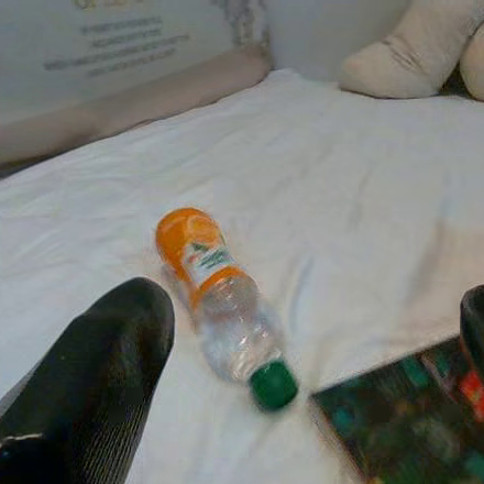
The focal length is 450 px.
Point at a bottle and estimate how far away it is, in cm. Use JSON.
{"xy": [222, 307], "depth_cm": 34.1}
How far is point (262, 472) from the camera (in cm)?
26.7
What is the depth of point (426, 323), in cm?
36.6
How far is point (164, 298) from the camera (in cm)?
9.8
